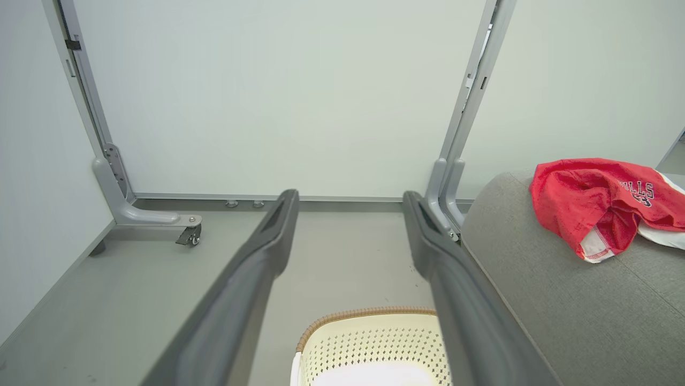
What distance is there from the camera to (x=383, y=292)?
67.5 centimetres

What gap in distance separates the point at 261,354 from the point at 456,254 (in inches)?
22.88

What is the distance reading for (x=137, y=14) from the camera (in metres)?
0.556

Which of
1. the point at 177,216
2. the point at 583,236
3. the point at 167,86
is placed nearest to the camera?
the point at 583,236

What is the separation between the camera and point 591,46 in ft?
2.411

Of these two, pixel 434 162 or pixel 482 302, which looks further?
pixel 434 162

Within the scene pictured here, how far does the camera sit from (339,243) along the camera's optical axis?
31.93 inches

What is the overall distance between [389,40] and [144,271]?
0.860 metres

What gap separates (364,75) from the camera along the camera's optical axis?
2.298ft

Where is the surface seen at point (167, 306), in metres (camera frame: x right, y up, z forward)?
(-0.399, -0.278, 0.582)

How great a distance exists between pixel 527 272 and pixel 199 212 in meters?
0.912

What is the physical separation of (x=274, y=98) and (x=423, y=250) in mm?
693

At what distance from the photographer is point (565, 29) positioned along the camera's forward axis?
0.703 m

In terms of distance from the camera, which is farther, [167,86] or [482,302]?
[167,86]

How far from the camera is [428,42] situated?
26.82 inches

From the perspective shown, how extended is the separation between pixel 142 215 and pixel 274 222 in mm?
785

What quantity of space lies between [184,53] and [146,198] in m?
0.457

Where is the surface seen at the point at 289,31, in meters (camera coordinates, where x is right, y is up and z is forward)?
(-0.128, 0.364, 0.622)

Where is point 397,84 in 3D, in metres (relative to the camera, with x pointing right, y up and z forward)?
(0.152, 0.275, 0.727)

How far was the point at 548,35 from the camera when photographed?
0.708 meters

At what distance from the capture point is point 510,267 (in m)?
0.541

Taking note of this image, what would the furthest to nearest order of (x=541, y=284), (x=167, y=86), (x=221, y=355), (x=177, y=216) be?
1. (x=177, y=216)
2. (x=167, y=86)
3. (x=541, y=284)
4. (x=221, y=355)

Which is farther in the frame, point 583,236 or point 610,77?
point 610,77
